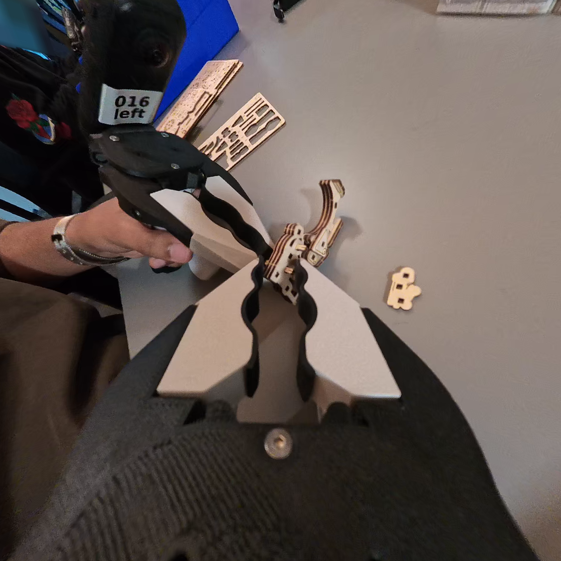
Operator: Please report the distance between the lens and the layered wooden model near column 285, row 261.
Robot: Approx. 14.8 centimetres.
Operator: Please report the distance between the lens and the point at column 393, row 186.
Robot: Approx. 17.4 centimetres.
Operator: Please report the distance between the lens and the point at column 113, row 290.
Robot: Approx. 41.4 centimetres.
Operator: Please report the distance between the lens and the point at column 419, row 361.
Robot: Approx. 7.2 centimetres.
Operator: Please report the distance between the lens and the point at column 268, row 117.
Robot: Approx. 27.8 centimetres.
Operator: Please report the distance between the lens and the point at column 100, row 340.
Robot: Approx. 25.4 centimetres.
